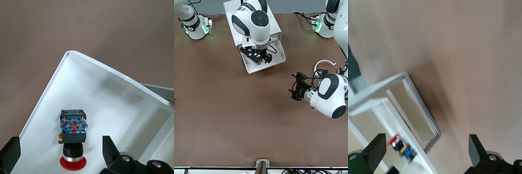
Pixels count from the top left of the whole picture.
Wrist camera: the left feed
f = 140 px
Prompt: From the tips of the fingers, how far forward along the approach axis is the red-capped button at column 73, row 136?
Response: 1.8 cm

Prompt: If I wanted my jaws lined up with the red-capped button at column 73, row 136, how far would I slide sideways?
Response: 1.5 cm to the right

